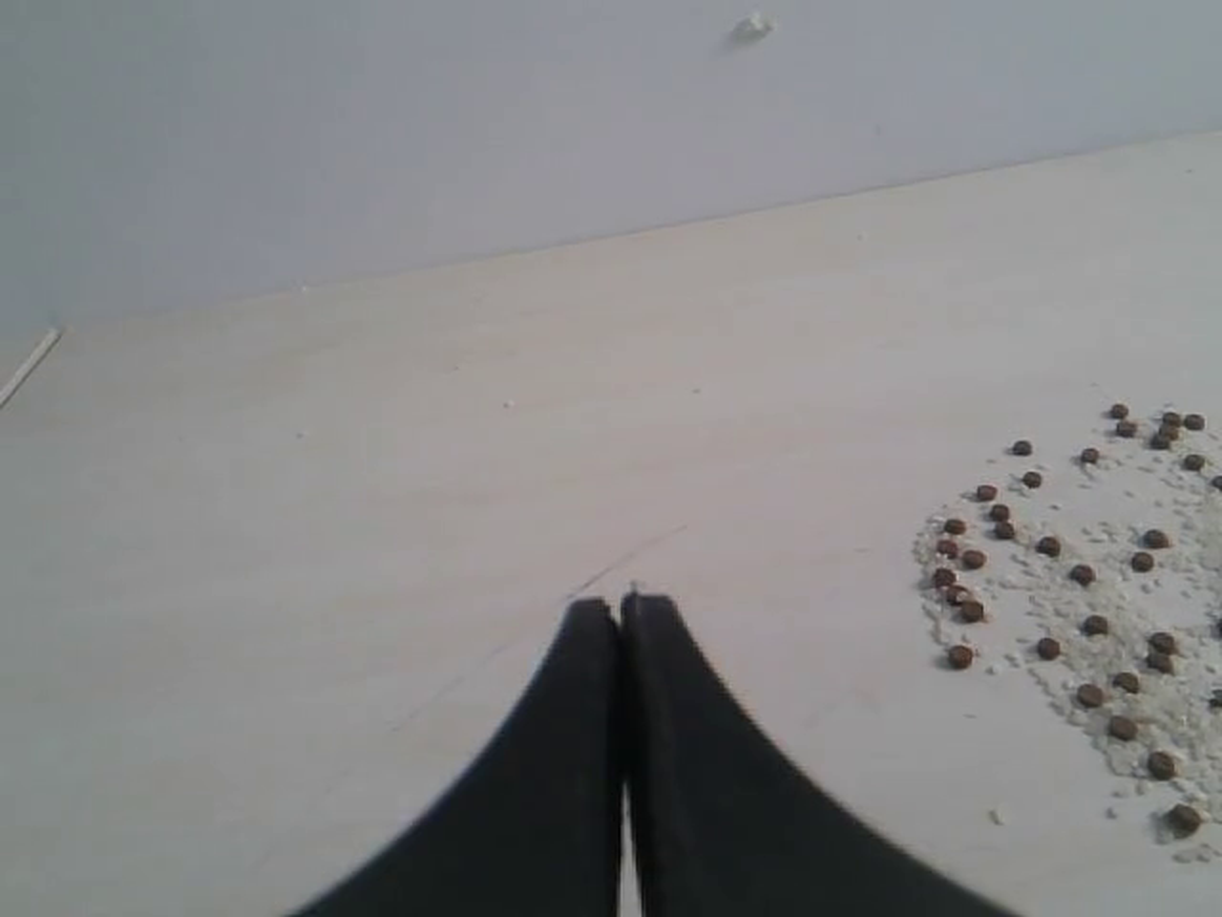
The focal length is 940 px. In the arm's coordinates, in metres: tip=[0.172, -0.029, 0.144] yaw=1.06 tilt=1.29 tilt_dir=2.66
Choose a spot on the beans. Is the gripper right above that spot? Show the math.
Beans: pixel (1077, 574)
Spot straight below the gripper: below the image
Offset right in the image ~ 0.160 m
Offset up in the image ~ 0.175 m
Image right, in the arm's axes = (cos(yaw), sin(yaw)) = (cos(1.06), sin(1.06)) = (0.489, 0.872)
Image up, in the arm's axes = (-sin(yaw), cos(yaw)) = (-0.872, 0.489)
Move = offset right * image right + offset up * image up = 0.160 * (0.489, 0.872) + 0.175 * (-0.872, 0.489) = (-0.074, 0.225) m
Target = tip + move = (0.172, -0.029) + (-0.074, 0.225) = (0.098, 0.196) m
Distance to move = sqrt((-0.074)**2 + 0.225**2) = 0.237 m
Lined up (within 0.02 m)? 0.237 >= 0.02, so no
